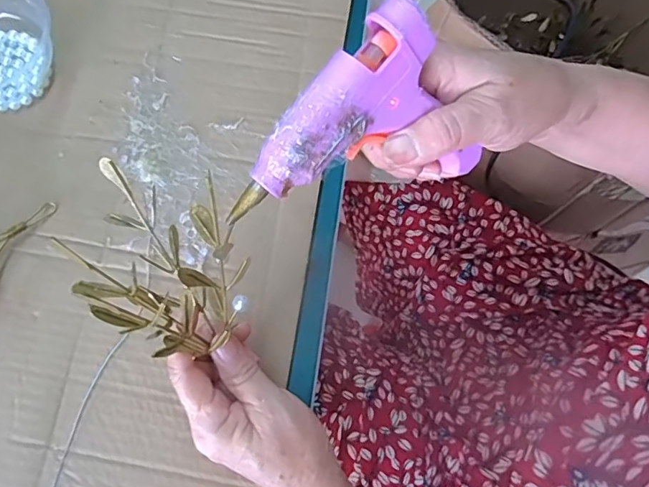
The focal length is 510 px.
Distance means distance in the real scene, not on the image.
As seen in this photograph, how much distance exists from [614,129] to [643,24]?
799mm

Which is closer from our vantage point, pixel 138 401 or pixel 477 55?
pixel 477 55

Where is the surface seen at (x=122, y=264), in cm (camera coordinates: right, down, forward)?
(-14.9, 1.6, 36.1)

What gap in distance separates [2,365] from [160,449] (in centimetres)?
12.6

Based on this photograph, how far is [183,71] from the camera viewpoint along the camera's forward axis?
0.421m

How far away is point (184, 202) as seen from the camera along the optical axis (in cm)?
38.2

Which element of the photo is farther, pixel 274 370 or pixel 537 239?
pixel 537 239

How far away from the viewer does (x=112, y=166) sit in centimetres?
28.1

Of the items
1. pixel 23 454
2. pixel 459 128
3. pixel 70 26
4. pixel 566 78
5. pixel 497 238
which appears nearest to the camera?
pixel 459 128

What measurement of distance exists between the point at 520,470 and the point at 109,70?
441 mm

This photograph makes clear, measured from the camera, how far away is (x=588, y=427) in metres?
0.295

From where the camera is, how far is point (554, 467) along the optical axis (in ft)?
1.140

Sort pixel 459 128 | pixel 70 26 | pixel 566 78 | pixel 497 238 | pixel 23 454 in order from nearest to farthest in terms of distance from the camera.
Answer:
pixel 459 128
pixel 566 78
pixel 23 454
pixel 70 26
pixel 497 238

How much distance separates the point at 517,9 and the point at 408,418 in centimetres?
83.4

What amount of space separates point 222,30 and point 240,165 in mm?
133

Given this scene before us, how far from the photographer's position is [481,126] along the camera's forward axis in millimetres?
250

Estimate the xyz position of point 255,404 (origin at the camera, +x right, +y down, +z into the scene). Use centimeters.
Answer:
(-4.0, 9.1, 28.4)

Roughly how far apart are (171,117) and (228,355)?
214mm

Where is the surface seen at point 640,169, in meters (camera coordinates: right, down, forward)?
(0.200, -0.047, 0.348)

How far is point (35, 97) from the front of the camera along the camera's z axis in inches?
15.71

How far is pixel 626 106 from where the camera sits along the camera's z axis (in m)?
0.301

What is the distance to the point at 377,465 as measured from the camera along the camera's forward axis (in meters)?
0.445

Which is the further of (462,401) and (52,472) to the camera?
(462,401)
